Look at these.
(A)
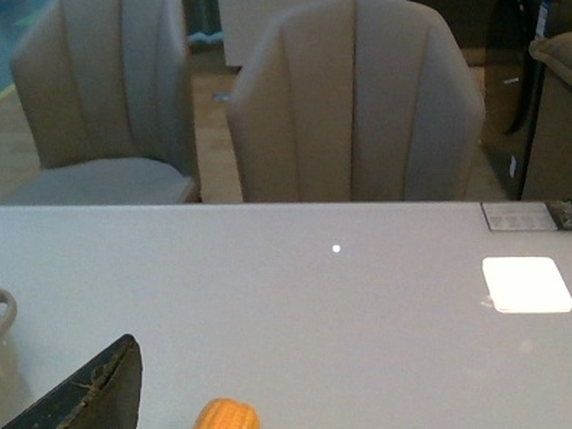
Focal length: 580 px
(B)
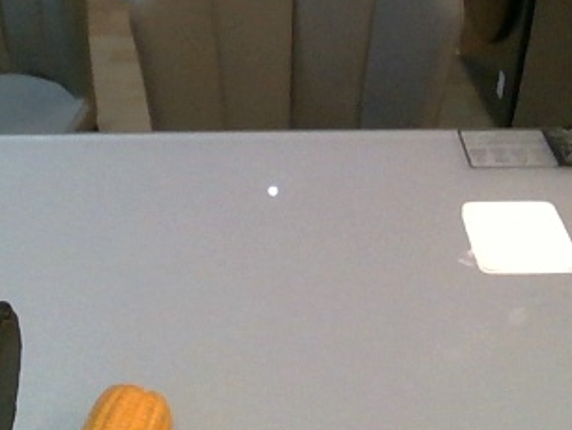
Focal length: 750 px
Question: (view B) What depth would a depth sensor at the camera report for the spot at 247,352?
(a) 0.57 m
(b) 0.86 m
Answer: a

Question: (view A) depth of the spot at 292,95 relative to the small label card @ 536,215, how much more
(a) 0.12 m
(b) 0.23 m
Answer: b

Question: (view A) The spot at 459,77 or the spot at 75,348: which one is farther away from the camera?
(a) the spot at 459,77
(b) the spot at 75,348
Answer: a

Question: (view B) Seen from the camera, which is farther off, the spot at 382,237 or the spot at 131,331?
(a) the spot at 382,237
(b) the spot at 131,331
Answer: a

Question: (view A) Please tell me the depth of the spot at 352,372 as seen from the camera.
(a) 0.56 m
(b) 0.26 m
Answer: a

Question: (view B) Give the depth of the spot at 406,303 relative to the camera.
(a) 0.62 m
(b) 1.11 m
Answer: a

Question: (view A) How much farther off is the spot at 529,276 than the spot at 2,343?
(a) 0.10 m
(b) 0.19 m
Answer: b

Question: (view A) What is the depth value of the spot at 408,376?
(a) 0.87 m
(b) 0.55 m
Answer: b

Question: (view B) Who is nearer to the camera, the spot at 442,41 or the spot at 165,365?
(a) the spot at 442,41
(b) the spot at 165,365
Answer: b

